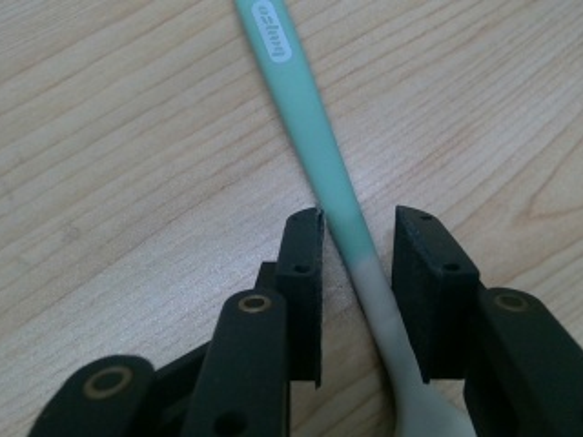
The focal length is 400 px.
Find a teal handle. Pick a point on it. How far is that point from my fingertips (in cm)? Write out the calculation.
Where the fingertips would meet: pixel (351, 245), depth ~ 11.4 cm
Teal handle: pixel (270, 30), depth ~ 12.4 cm
Forward = object depth - fingertip depth = 12.4 - 11.4 = 1.0 cm
Right of the fingertips ~ -2.4 cm
Down from the fingertips ~ -6.7 cm
Straight-line distance = sqrt(forward**2 + right**2 + down**2) = sqrt(1.0**2 + (-2.4)**2 + (-6.7)**2) = 7.2 cm
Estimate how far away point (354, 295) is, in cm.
11.1
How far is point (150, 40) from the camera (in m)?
0.133
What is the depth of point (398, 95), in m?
0.125
